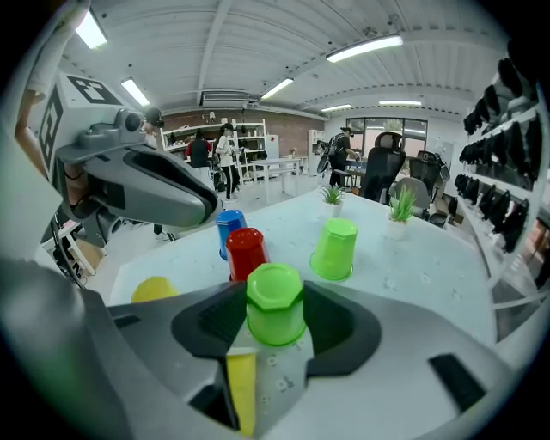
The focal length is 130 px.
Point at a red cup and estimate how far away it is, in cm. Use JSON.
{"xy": [247, 253], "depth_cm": 14.2}
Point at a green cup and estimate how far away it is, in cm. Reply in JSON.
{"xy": [276, 302], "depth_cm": 8.7}
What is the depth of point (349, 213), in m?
0.352
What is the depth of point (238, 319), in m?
0.079
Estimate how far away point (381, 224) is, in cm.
28.8
